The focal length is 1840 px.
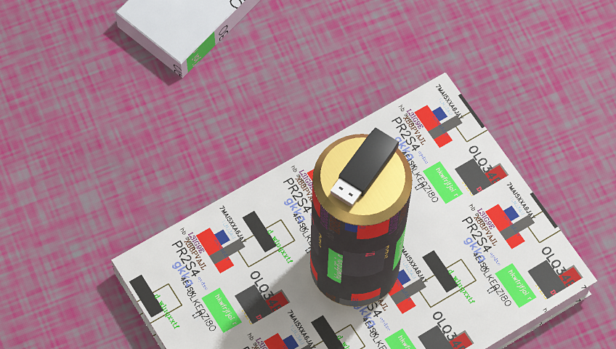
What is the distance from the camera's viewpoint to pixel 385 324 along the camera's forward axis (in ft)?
3.556

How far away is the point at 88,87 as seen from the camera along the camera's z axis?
1.172 meters

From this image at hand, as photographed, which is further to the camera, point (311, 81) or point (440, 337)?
point (311, 81)

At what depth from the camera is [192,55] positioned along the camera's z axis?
1.164m

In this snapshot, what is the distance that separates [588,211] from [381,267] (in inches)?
6.76

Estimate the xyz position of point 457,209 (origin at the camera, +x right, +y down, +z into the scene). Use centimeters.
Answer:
(9.0, 2.1, 111.4)

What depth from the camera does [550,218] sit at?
43.79 inches

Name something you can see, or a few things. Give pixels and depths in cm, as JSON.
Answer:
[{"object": "book", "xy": [450, 262], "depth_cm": 110.0}, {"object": "plug", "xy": [365, 166], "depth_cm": 96.9}]

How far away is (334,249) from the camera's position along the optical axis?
1.011 m

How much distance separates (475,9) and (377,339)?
0.244m

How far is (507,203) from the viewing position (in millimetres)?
1116

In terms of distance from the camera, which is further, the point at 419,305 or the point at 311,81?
the point at 311,81

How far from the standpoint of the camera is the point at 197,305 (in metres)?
1.087

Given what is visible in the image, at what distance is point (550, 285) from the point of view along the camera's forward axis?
1095 mm

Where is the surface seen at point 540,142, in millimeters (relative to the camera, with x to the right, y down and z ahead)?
(146, -20, 1159)

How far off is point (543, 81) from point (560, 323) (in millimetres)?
164

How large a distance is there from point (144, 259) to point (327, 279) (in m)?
0.116
